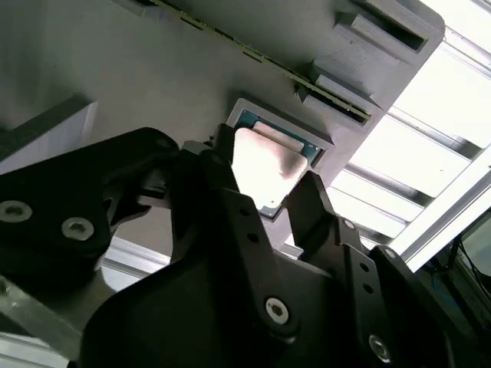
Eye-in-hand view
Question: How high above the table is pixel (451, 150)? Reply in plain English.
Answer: Measured up from the table, pixel (451, 150) is at 0.0 cm.

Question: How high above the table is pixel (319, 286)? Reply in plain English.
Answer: Pixel (319, 286) is 10.7 cm above the table.

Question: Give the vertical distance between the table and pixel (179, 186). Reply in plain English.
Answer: Pixel (179, 186) is 7.8 cm above the table.

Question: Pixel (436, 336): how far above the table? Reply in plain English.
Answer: Pixel (436, 336) is 11.5 cm above the table.

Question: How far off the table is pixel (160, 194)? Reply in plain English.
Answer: Measured up from the table, pixel (160, 194) is at 7.8 cm.

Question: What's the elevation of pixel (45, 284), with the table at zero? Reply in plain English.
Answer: Measured up from the table, pixel (45, 284) is at 12.4 cm.

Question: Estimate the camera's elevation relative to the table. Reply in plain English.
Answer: The lens's height over the table is 16.0 cm.

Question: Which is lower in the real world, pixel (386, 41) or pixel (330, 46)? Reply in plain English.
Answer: Of pixel (386, 41) and pixel (330, 46), pixel (330, 46) is lower.

